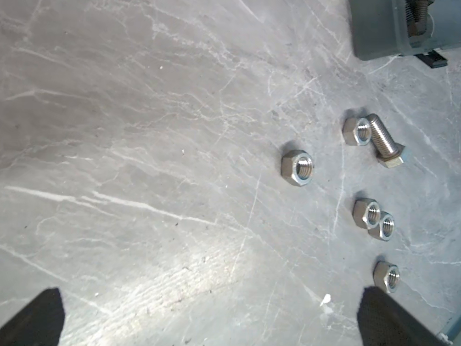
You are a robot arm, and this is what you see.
**Question:** What is the lateral distance, with direction, from the gripper tips to the silver bolt near (385, 143) (cm)?
**Answer:** 16.0 centimeters right

**Question:** Tool tip moves 30 centimeters along its heading. Still short of the silver bolt near (385, 143) afterwards? Reply YES or NO.
**Answer:** NO

